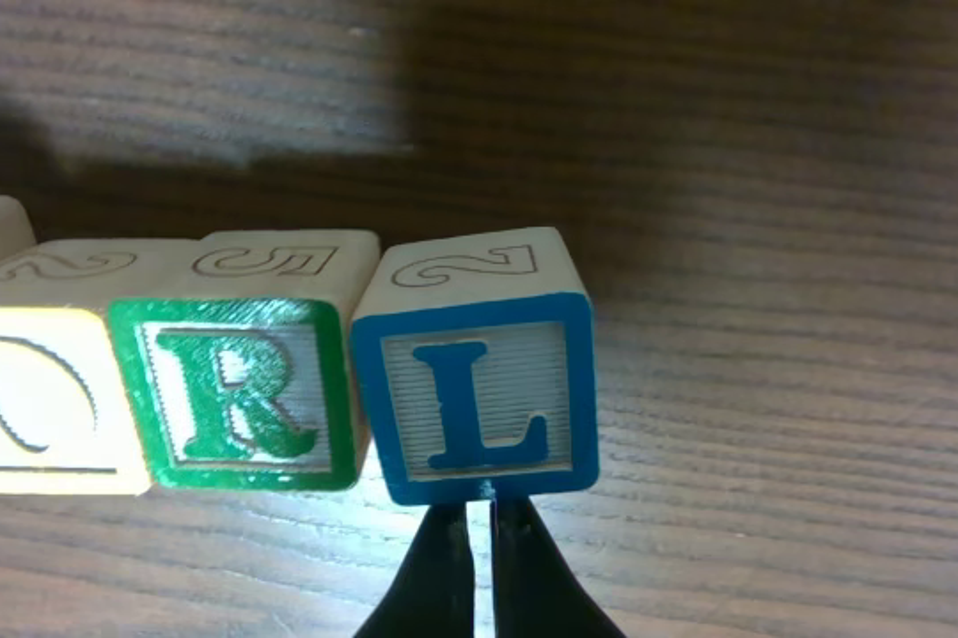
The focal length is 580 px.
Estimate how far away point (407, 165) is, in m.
0.093
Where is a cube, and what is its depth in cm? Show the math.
Location: (472, 321)
Edge pixels: (359, 381), (594, 354)
Size in the image = √((594 - 359)² + (381 - 354)²) = 237 px
Actual size ≈ 3.0 cm
Distance = focal length · actual size / size in the image = 580 · 3.0 / 237 = 7.3 cm
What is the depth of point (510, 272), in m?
0.078
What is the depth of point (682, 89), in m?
0.087
